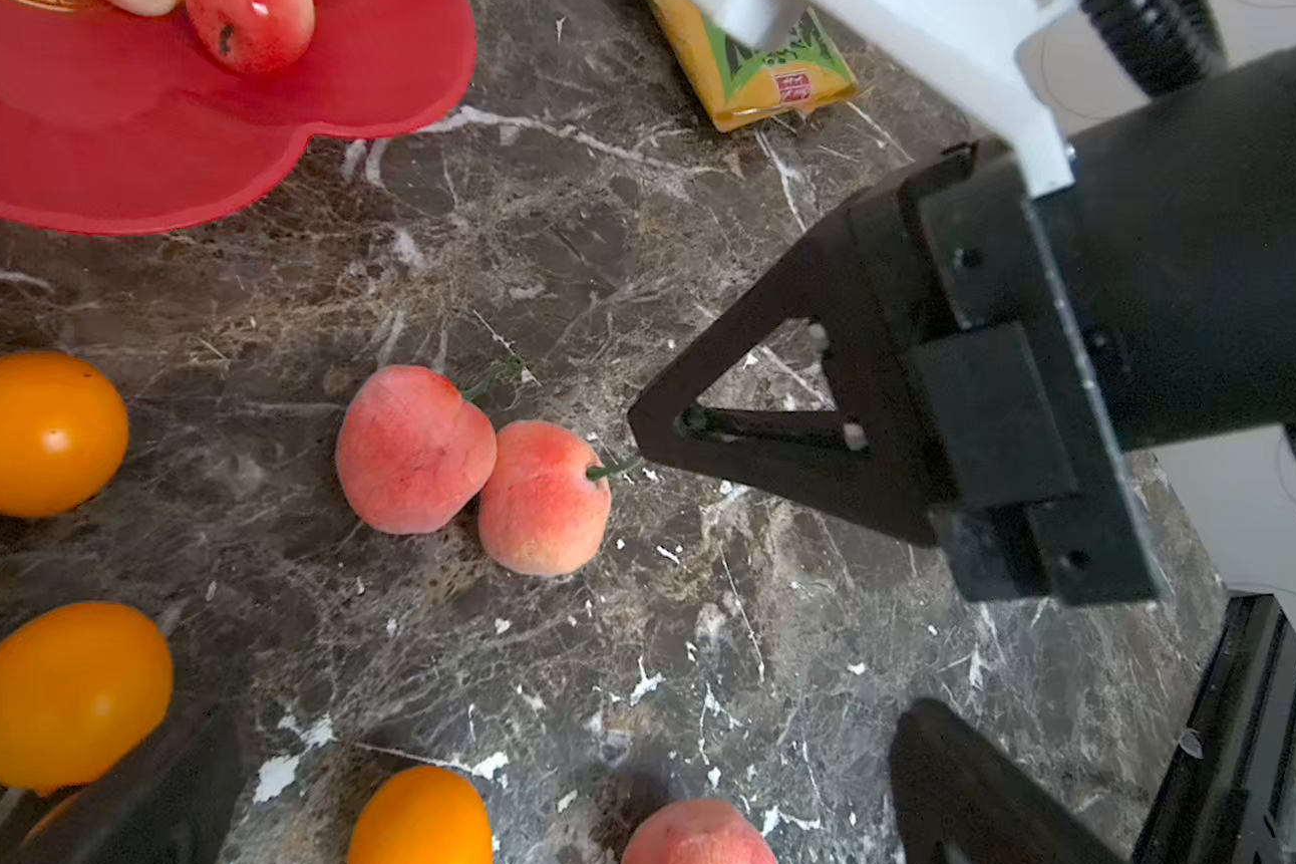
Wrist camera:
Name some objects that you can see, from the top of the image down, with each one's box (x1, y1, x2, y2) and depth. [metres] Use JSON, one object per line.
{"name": "pink peach", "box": [335, 365, 498, 534], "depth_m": 0.170}
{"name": "pink peach", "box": [478, 421, 612, 576], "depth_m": 0.185}

